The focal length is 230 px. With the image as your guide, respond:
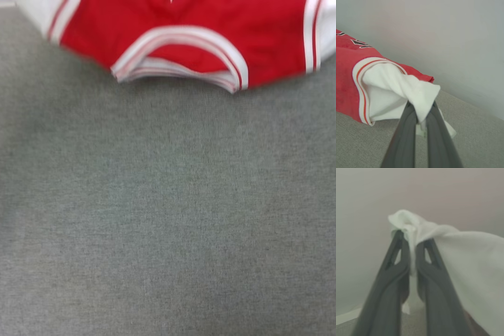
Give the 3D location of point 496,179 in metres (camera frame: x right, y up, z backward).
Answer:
(0.131, 0.123, -0.369)

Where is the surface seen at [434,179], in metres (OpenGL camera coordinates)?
(0.022, 0.112, -0.334)

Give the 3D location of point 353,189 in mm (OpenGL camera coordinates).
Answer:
(-93, 88, -306)

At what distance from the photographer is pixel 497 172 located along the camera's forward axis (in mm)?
360

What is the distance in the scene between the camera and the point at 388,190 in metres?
0.32

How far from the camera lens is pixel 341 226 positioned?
0.34 meters

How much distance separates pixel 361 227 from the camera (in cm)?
35.1

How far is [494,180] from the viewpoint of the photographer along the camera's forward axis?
0.37 metres

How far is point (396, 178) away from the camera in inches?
12.37

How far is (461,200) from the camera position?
376mm

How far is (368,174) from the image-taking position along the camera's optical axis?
0.30m

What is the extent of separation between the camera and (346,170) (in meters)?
0.28
